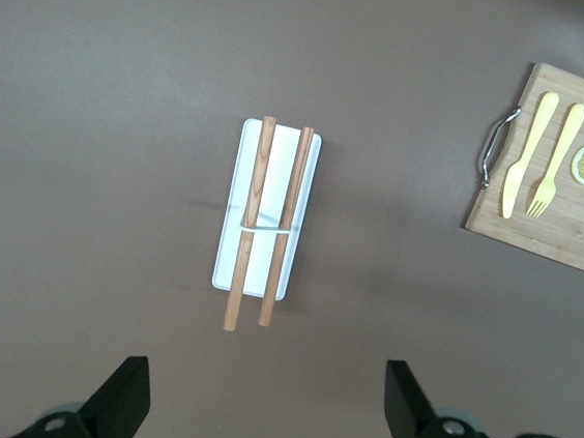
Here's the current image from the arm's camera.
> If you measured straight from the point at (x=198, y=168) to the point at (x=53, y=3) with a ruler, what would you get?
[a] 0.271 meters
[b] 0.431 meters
[a] 0.271 meters
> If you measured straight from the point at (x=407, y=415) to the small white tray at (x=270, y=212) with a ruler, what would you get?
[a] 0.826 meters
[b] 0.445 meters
[b] 0.445 meters
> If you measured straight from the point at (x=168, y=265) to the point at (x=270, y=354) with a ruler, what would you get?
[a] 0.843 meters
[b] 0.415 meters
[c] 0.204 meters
[c] 0.204 meters
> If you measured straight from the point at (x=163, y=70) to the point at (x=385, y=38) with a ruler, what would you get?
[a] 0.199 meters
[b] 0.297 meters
[b] 0.297 meters
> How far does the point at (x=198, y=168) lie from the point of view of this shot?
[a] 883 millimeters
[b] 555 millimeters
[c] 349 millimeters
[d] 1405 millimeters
[b] 555 millimeters
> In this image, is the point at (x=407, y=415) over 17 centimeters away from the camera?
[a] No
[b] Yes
[a] No
